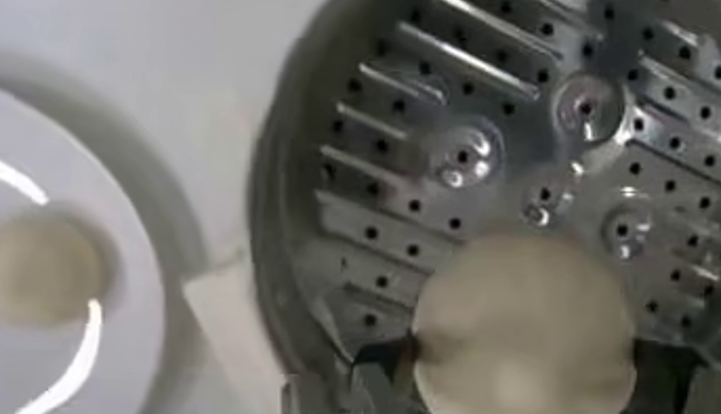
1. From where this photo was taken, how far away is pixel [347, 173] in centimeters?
About 37.0 centimetres
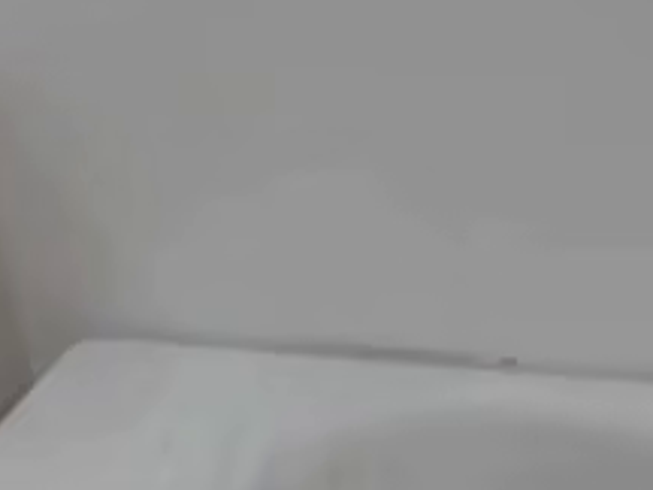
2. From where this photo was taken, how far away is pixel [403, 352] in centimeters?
About 74.2 centimetres
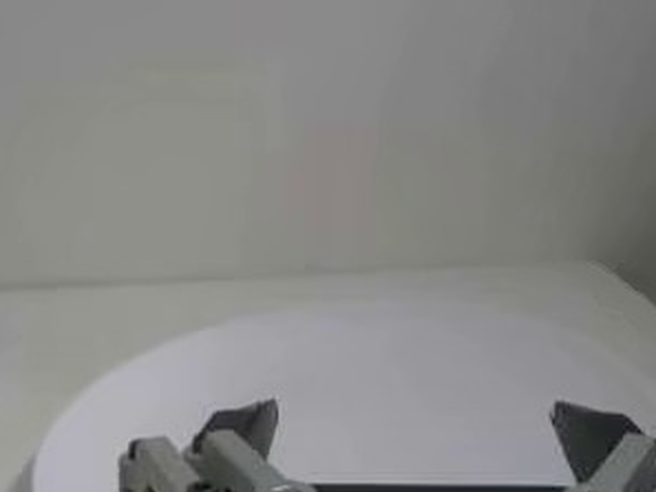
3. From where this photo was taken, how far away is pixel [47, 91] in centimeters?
About 67.2 centimetres
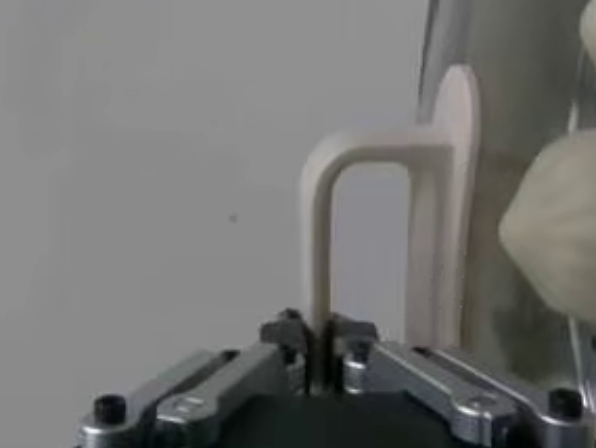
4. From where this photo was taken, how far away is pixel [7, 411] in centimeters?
About 59.1 centimetres
